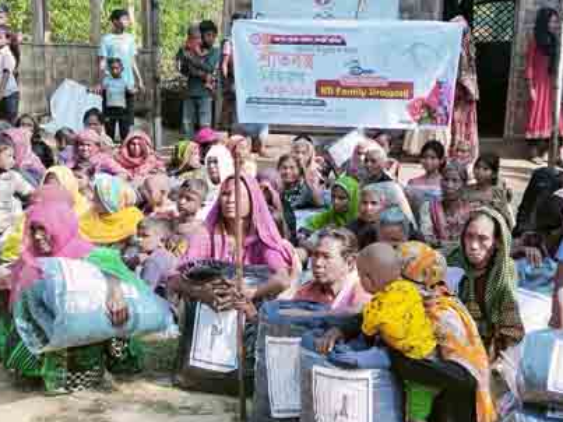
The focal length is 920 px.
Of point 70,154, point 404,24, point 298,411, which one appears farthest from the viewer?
point 404,24

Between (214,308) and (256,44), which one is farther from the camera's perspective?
(256,44)

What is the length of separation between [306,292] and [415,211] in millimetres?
2326

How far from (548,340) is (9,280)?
2.70m

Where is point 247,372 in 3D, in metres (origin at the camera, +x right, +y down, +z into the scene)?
(-0.15, 0.73, 4.18)

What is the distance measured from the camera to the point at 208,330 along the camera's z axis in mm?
4213

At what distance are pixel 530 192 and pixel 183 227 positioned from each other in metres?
2.28

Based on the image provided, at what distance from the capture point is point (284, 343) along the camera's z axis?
3651mm

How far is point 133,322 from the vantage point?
4.23 metres

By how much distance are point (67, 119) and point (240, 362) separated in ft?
24.8

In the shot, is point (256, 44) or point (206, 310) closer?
point (206, 310)

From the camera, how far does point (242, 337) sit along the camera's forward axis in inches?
160

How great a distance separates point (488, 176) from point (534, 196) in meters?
0.34

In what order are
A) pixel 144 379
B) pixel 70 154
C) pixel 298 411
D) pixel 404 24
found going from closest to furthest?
1. pixel 298 411
2. pixel 144 379
3. pixel 70 154
4. pixel 404 24

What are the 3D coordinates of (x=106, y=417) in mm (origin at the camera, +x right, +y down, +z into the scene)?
(-767, 906, 4063)

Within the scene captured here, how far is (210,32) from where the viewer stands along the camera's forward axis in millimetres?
11098

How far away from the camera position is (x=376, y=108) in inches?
389

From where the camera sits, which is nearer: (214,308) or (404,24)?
(214,308)

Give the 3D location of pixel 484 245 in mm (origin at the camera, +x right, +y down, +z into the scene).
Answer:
(882, 149, 3982)

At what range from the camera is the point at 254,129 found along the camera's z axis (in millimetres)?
10692

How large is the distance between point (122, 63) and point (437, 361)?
791cm

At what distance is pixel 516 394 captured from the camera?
3.53 metres

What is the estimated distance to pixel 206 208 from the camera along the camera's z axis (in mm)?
6391
